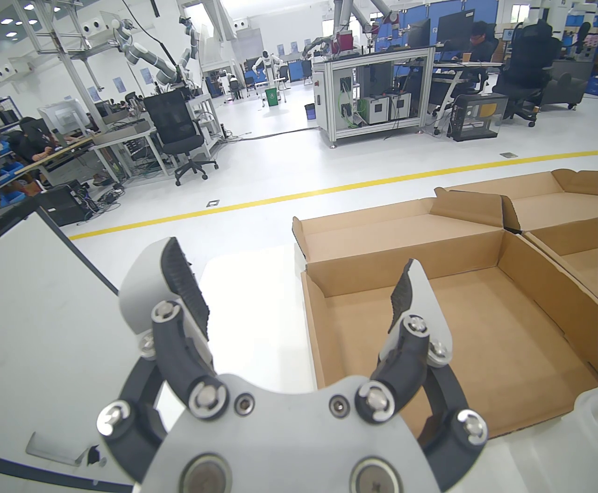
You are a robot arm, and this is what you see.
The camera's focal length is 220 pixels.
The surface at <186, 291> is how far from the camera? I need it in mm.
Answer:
96 mm.
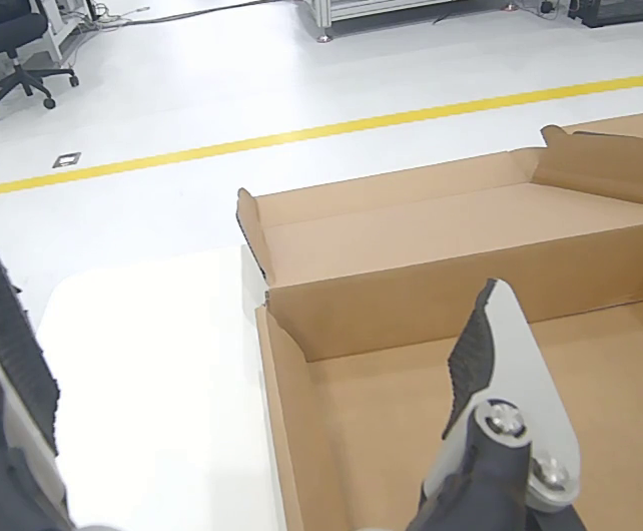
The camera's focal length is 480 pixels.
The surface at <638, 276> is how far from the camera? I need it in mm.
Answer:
387 mm.
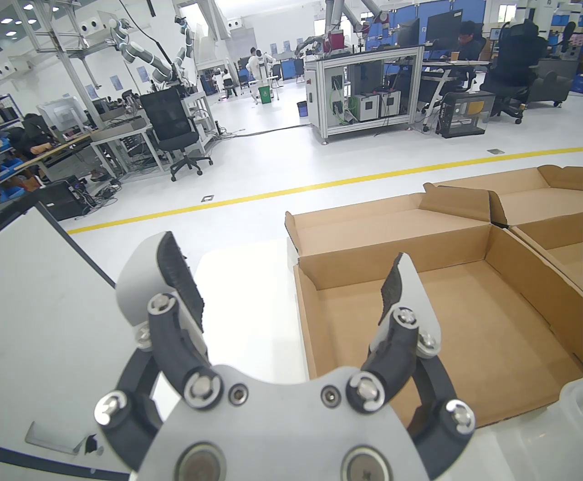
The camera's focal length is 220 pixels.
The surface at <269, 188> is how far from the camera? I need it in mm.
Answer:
2266 mm.
